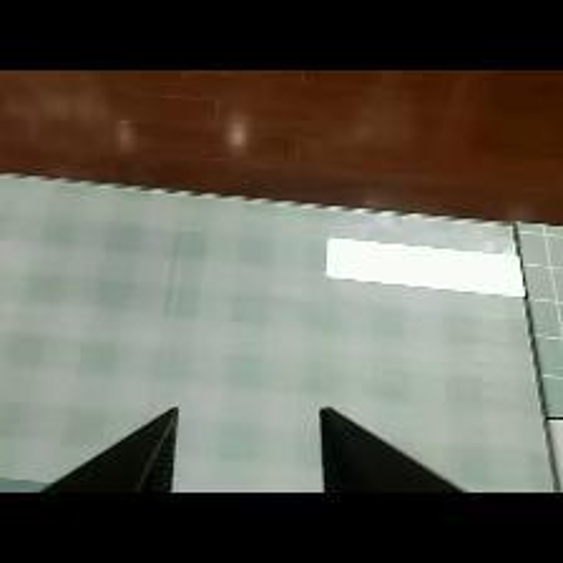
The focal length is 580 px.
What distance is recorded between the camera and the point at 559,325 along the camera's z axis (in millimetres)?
669

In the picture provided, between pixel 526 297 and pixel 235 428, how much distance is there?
383 mm

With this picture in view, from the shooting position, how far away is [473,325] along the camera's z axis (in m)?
0.662

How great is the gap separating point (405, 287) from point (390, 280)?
0.064 ft

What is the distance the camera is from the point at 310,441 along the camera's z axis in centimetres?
59.2

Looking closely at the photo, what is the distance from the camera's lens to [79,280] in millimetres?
672

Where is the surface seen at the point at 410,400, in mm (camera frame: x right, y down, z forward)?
(178, 94, 615)

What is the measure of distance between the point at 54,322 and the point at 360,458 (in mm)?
552

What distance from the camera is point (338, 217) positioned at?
0.729 meters

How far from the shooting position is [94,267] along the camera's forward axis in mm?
681

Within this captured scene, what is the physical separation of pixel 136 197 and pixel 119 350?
0.213 m

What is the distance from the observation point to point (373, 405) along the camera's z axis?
24.02 inches

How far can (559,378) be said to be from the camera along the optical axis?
638 mm

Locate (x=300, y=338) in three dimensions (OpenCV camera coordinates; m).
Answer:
(0.063, 0.028, 0.645)

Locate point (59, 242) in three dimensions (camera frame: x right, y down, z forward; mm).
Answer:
(-224, -85, 696)

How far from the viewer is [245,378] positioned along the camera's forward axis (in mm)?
622

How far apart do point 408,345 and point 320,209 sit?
0.210 meters

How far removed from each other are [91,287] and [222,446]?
9.46 inches
